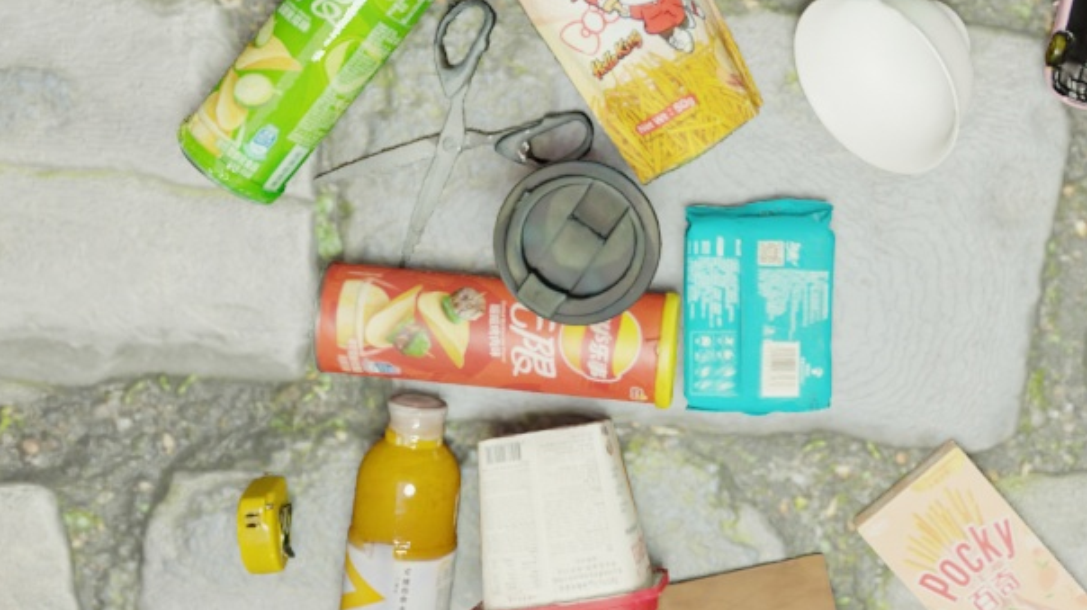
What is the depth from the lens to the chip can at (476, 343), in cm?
100.2
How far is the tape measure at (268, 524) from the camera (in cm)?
102.8
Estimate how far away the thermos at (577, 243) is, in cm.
95.5
